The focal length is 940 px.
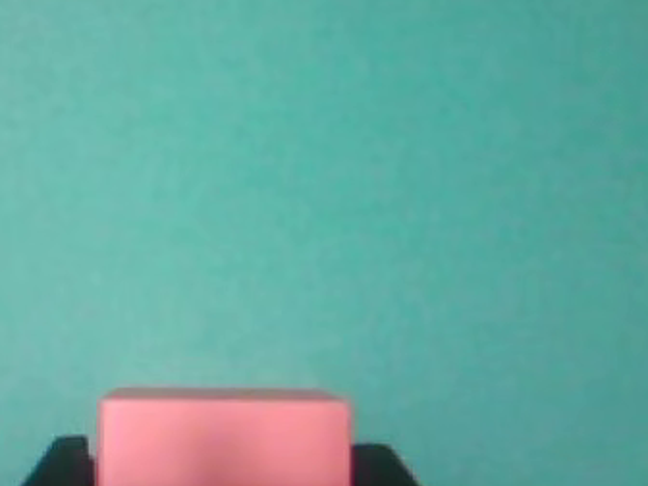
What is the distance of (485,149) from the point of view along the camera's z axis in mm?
146

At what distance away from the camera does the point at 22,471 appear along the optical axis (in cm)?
13.2

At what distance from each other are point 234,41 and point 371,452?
6.4 centimetres

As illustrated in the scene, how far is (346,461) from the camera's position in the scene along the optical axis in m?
0.111

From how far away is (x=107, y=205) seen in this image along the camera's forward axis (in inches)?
5.41

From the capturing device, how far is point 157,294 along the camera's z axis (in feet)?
0.449

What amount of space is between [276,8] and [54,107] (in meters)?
0.037

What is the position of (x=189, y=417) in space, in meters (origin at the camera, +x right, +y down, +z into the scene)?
(-0.015, 0.020, 0.108)

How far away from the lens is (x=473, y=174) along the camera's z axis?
5.72 inches

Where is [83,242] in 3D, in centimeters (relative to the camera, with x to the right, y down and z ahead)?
(-3.5, 0.0, 13.6)

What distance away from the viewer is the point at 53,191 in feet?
0.448

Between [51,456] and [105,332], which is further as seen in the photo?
[105,332]

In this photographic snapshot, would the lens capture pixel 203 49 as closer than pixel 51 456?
No

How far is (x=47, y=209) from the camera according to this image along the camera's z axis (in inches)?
5.36

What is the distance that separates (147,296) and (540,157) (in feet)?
0.205

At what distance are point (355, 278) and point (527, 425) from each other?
3.3 cm

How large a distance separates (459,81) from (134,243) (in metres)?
0.055

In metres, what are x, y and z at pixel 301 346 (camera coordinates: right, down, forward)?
(-0.003, 0.015, 0.139)

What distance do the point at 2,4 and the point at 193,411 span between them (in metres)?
0.072

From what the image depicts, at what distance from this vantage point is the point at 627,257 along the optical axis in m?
0.147
